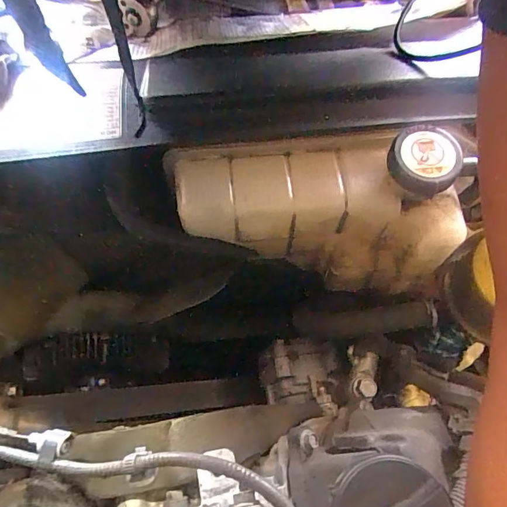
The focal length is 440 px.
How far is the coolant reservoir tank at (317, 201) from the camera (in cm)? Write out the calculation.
Opposite edges: (163, 162), (470, 183)
Real span ≈ 24.6 cm
Apparent span = sqrt((470 - 163)^2 + (183 - 162)^2) = 308 px
Depth = focal length * real span / apparent span = 440 * 24.6 / 308 = 35.1 cm
